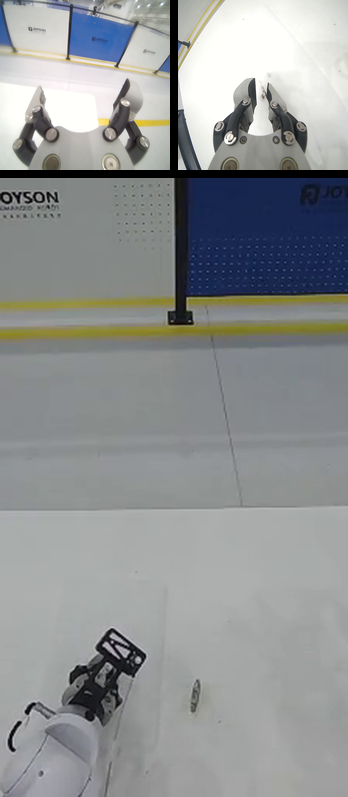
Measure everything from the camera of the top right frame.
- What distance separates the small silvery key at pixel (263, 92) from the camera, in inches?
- 6.0 in
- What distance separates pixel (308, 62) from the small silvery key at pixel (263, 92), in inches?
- 3.7 in
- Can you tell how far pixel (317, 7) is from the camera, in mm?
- 127 mm
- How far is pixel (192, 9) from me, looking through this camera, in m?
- 1.203 m
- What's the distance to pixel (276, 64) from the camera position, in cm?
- 14.8 cm
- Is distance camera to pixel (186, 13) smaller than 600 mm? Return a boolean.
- false
